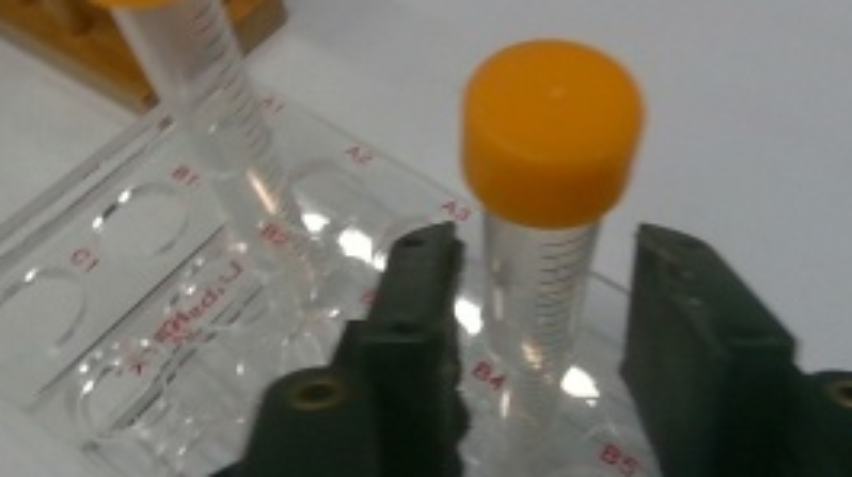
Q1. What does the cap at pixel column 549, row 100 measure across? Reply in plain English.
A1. From the image, the width of the cap at pixel column 549, row 100 is estimated at 0.019m.

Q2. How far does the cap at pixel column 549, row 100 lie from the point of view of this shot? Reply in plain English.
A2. Relative to the camera, the cap at pixel column 549, row 100 sits at a depth of 0.078m.

